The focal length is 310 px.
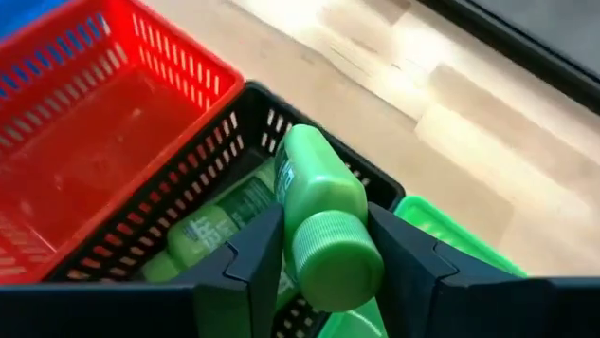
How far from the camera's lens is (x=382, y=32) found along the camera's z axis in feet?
0.933

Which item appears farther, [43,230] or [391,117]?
[391,117]

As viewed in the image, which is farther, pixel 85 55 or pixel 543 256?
pixel 543 256

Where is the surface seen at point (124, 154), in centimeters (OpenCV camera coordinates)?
(-11.7, -1.0, 20.4)

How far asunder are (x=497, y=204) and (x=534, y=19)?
0.223 m

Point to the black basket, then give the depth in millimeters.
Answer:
[187, 201], 188 millimeters

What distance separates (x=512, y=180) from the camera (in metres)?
0.247

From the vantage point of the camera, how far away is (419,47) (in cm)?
28.4

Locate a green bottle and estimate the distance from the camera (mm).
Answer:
(318, 221), 86 mm

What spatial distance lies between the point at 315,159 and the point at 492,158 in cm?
20.9

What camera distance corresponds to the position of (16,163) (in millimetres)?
190

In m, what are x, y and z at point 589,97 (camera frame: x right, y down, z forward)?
(0.267, -0.066, 0.284)

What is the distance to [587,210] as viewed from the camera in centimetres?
24.8

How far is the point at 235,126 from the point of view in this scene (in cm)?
18.7

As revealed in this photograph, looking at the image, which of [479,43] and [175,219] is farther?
[479,43]

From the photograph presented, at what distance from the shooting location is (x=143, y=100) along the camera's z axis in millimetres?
219

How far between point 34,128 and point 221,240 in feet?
0.479

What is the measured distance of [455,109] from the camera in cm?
26.5

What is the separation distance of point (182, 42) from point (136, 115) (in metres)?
0.066
